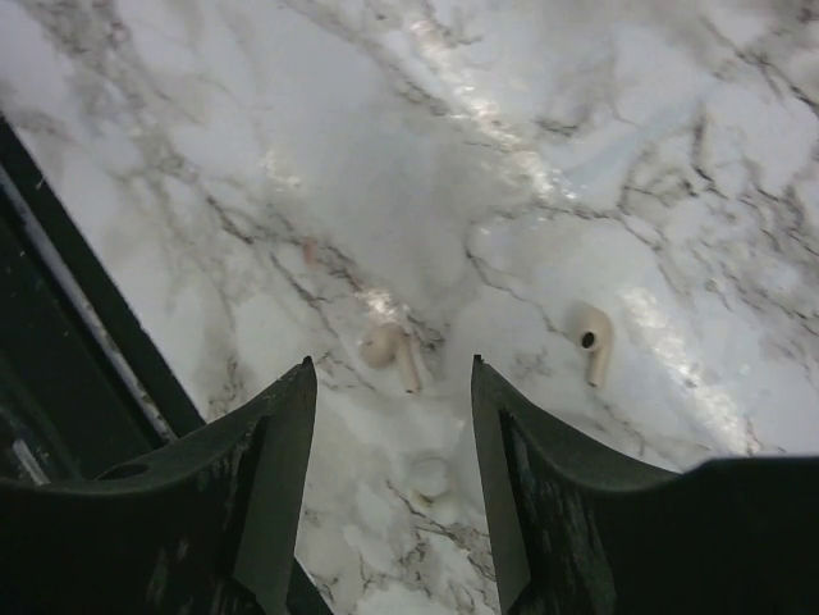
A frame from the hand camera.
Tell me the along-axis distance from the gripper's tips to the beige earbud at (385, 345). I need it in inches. About 2 inches.
